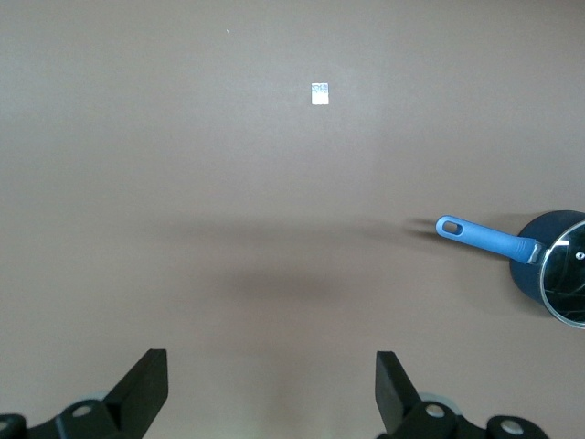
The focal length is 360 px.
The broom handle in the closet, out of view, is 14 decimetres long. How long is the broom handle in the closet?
14 decimetres
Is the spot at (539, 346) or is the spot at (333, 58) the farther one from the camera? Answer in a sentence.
For the spot at (539, 346) versus the spot at (333, 58), the deeper object is the spot at (539, 346).
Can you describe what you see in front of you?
I see a plain, light greyish-beige surface with soft shadows across it. A blue pan with a glass lid is partly in view at the right edge, and a small white label or tag sits near the top. The two black fingers of my gripper show at the bottom.
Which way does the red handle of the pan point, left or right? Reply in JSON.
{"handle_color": "blue", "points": "left", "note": "The handle is blue, not red."}
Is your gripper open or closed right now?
My gripper is open, with its two fingers well apart.
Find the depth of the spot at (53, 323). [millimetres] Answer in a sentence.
The z-distance from the camera to the spot at (53, 323) is 598 mm.
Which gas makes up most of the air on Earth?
Nitrogen makes up most of Earth's air.
